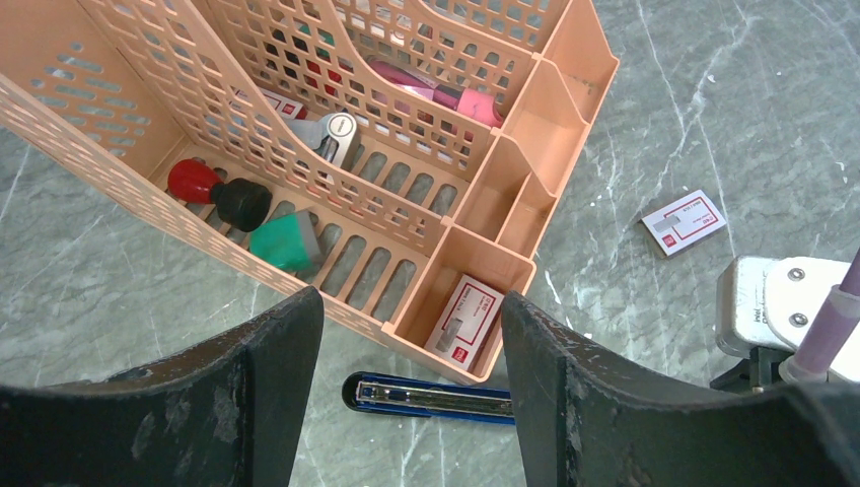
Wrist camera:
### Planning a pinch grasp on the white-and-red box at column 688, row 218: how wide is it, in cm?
4.0 centimetres or so.

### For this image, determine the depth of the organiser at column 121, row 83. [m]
Close to 0.308 metres.

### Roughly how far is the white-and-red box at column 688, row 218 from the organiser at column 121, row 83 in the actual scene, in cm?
~46.4 centimetres

